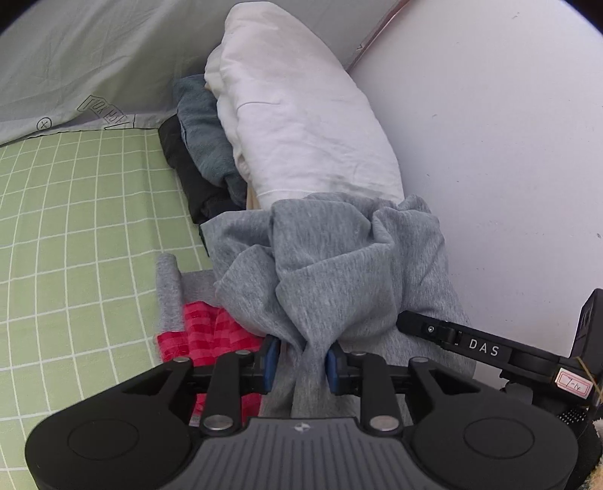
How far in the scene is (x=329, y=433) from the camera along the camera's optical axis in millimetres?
56

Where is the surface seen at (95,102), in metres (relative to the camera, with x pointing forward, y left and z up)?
(0.289, 0.317, 0.263)

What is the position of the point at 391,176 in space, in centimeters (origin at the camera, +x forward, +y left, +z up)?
(30.5, -10.8, 11.2)

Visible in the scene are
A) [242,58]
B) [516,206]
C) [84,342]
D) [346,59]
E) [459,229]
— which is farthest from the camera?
[346,59]

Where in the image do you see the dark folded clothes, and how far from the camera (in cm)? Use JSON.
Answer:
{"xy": [200, 158], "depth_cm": 27.7}

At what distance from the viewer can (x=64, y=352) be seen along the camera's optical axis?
0.18 m

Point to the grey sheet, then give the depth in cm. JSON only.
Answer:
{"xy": [102, 111], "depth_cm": 31.0}

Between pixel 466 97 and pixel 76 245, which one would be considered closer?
pixel 76 245

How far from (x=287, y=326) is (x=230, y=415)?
6.9cm

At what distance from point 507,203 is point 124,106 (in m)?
0.57

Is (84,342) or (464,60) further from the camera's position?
(464,60)

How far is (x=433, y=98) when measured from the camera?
31.7cm

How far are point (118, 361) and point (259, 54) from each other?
340 millimetres

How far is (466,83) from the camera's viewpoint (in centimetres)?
26.9

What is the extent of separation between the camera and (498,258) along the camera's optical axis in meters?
0.29

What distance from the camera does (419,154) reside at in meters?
0.36

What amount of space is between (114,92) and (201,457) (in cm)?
47.5

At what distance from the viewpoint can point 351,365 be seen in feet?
0.33

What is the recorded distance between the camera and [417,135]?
0.36 meters
